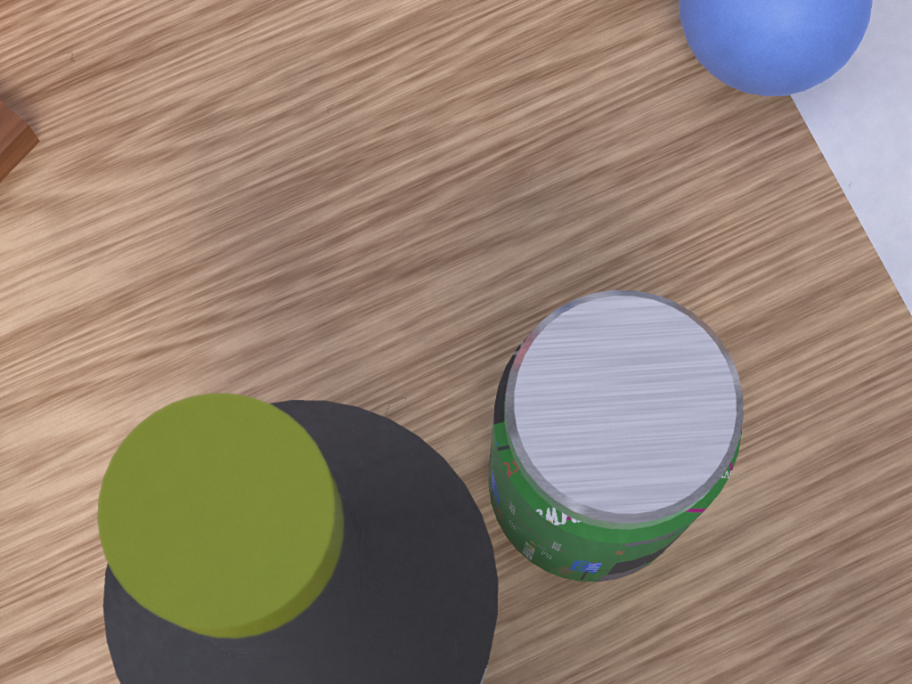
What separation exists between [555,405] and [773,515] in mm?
141

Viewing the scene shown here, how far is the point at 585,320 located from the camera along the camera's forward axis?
40.6 cm

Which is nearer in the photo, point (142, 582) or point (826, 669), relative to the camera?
point (142, 582)

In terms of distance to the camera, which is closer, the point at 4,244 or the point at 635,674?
the point at 635,674

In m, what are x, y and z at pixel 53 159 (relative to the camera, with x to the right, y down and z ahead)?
(-0.129, -0.058, 0.544)

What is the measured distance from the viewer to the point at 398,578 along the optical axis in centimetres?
28.7

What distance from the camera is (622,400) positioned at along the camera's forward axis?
15.82 inches

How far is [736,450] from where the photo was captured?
419mm

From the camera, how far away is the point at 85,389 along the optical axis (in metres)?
0.527

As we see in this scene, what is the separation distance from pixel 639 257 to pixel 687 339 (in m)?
0.133

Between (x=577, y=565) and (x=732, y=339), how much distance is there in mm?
101

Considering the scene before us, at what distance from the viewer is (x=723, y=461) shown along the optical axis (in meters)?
0.399

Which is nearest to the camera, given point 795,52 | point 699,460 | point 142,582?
point 142,582

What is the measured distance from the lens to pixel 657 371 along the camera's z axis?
40.3cm

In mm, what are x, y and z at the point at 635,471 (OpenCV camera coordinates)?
(42, 30, 398)

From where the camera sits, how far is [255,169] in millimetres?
543

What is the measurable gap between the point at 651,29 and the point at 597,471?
20.7 cm
